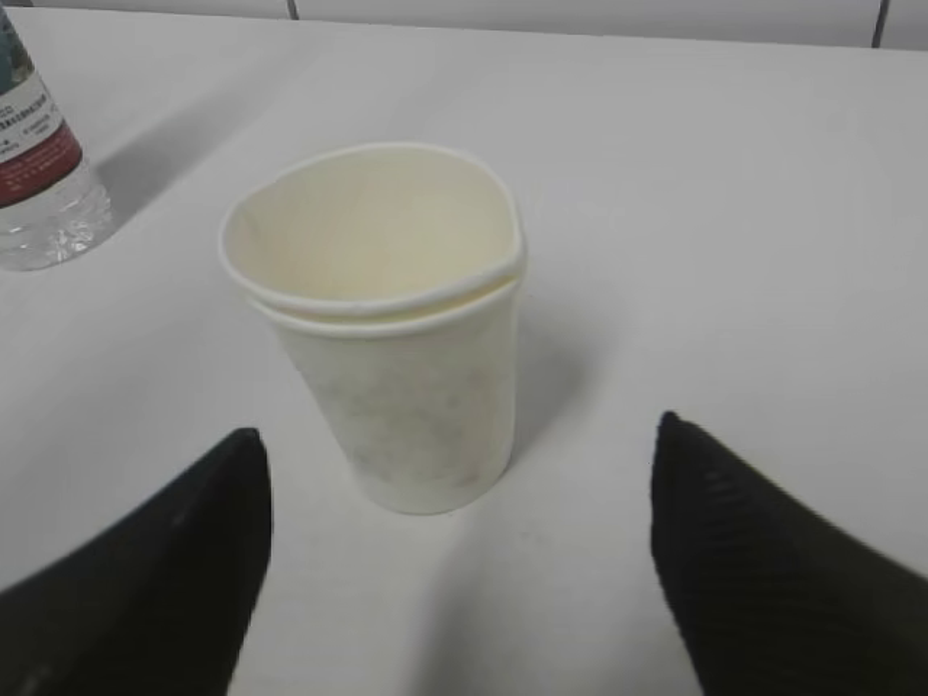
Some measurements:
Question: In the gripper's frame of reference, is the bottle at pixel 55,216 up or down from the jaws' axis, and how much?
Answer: 2.2 cm down

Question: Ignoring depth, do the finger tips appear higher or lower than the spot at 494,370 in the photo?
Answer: lower

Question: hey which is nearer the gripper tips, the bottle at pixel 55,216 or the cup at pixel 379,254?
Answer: the cup

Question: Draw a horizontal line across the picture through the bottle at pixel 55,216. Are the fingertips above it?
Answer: no

